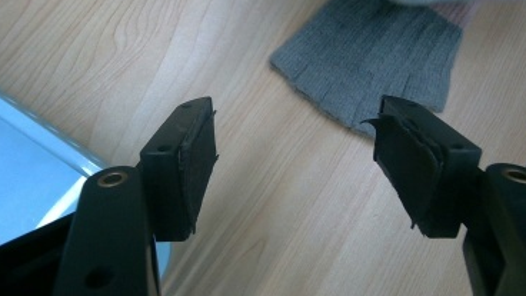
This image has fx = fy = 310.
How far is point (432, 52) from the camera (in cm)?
22.4
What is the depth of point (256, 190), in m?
0.191
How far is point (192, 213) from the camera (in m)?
0.082
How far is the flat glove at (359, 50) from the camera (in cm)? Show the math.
Actual span ≈ 11.0 cm
Edges: (310, 19), (444, 104)
Span in pixels = √((444 - 310)² + (104 - 19)²) = 159 px
Depth = focal length × actual span / span in pixels = 310 × 11.0 / 159 = 21.4 cm
